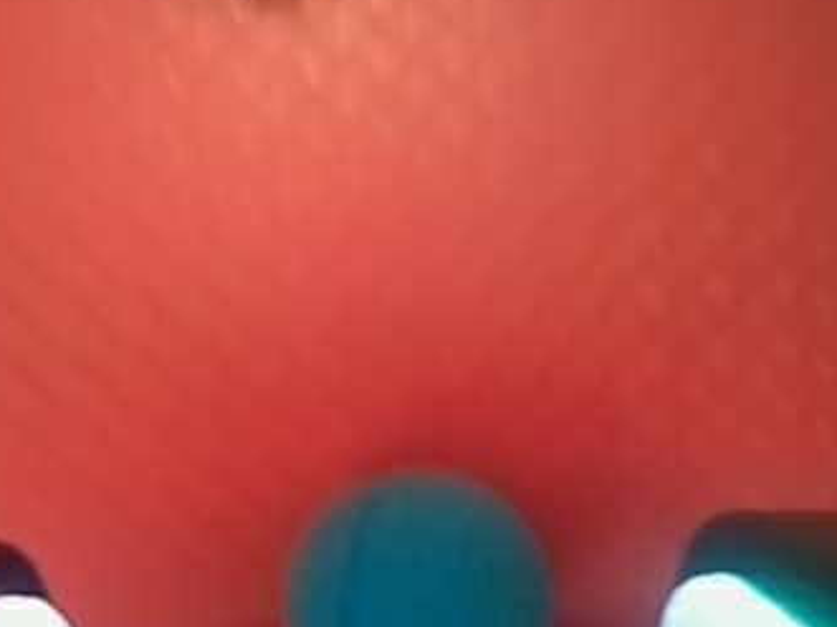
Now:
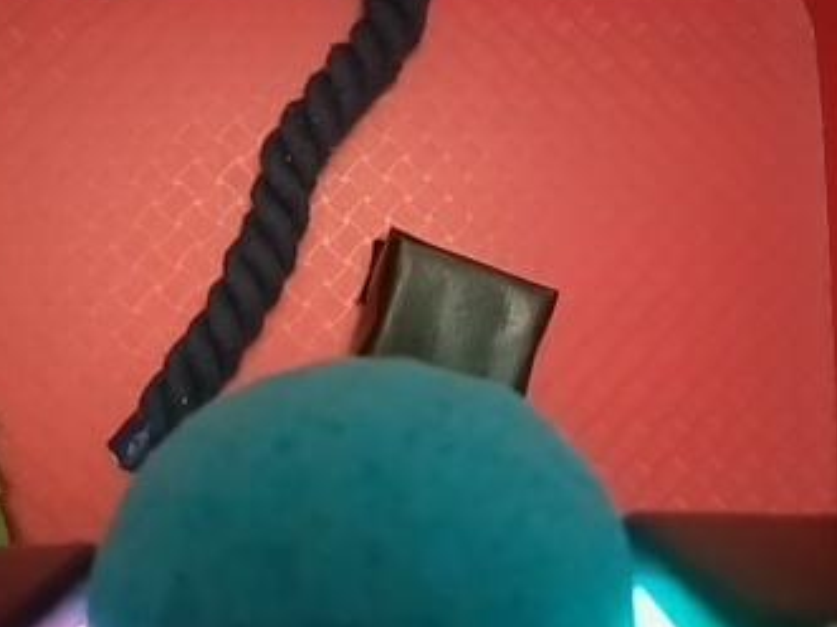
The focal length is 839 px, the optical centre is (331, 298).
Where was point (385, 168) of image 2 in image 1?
out of view
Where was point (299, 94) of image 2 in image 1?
out of view
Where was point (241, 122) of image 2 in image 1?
out of view
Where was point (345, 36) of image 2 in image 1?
out of view
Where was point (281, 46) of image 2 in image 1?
out of view
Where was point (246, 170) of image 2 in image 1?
out of view
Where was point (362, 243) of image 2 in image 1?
out of view
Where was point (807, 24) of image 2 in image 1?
out of view
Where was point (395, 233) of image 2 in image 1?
out of view
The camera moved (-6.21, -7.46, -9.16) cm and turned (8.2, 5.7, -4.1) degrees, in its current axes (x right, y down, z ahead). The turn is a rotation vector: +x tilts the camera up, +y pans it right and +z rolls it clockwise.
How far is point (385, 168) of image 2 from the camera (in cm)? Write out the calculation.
In image 1: out of view, so can't triangulate
Depth ≈ 22.9 cm
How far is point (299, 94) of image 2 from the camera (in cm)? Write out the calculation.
In image 1: out of view, so can't triangulate
Depth ≈ 22.7 cm
